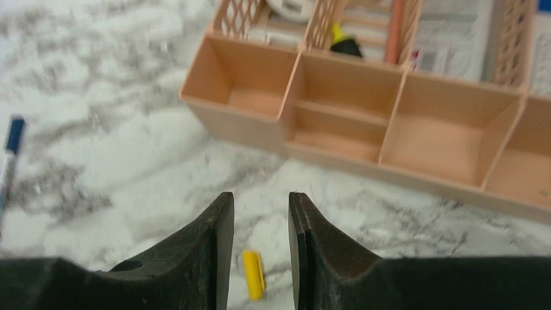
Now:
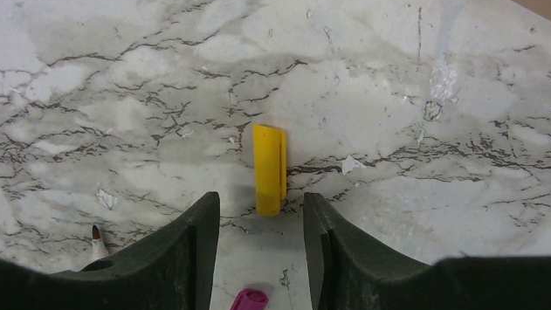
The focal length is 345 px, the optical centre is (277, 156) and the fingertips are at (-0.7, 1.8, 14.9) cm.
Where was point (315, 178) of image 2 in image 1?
[279, 276]
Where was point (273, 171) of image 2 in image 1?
[255, 274]
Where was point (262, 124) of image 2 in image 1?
[246, 251]
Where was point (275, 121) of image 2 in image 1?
[253, 249]
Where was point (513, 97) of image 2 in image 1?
[364, 215]
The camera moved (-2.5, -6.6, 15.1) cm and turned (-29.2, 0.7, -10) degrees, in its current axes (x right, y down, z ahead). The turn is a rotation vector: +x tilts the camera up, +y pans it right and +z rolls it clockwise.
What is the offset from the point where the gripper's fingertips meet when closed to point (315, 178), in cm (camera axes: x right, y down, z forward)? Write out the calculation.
In image 1: (279, 276)
Lens distortion: small
With the camera's turn undone = (279, 276) rotated by (29.2, -0.7, 10) degrees = (270, 94)
Shift in y = 94 - 178 = -84 px
Pixels from centre = 94 - 156 = -62 px
Depth = (focal length * move down - pixels from centre * move ahead) / shift = (345 * (-6.6) - (-62) * 15.1) / (-84) = (-2277 - (-936.2)) / (-84) = -1340.8 / (-84) = 16.0 cm
Right of the camera = (x - centre x) * depth / focal length = (315 - 277) * 16.0 / 345 = 1.8 cm
Down from the camera = (y - centre y) * depth / focal length = (178 - 156) * 16.0 / 345 = 1.0 cm
Offset = (right, down, depth) - fingertips = (1.8, 1.0, 16.0) - (-0.7, 1.8, 14.9) = (2.5, -0.8, 1.1) cm
If I closed now, would that point be between the fingertips? maybe
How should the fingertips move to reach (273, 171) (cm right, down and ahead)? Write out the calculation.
In image 1: (255, 274)
Lens distortion: small
With the camera's turn undone = (255, 274) rotated by (29.2, -0.7, 10) degrees = (247, 88)
Shift in y = 88 - 171 = -83 px
Pixels from centre = 88 - 156 = -68 px
Depth = (focal length * move down - pixels from centre * move ahead) / shift = (345 * (-6.6) - (-68) * 15.1) / (-83) = (-2277 - (-1026.8)) / (-83) = -1250.2 / (-83) = 15.1 cm
Right of the camera = (x - centre x) * depth / focal length = (273 - 277) * 15.1 / 345 = -0.2 cm
Down from the camera = (y - centre y) * depth / focal length = (171 - 156) * 15.1 / 345 = 0.7 cm
Offset = (right, down, depth) - fingertips = (-0.2, 0.7, 15.1) - (-0.7, 1.8, 14.9) = (0.5, -1.1, 0.2) cm
If I closed now, would that point be between the fingertips? maybe
